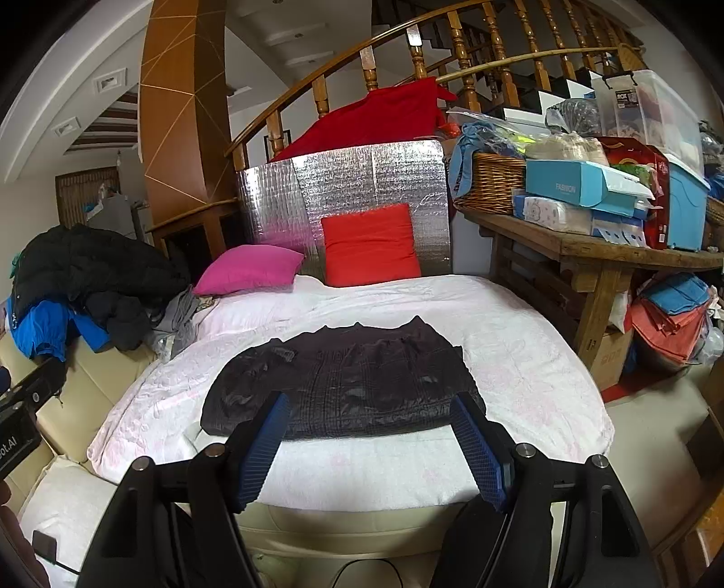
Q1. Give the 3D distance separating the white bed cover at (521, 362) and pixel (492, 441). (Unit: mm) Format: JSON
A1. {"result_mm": 561}

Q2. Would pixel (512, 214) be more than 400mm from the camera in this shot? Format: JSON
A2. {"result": true}

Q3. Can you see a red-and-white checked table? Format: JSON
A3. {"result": false}

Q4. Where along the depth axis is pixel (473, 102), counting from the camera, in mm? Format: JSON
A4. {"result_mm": 1035}

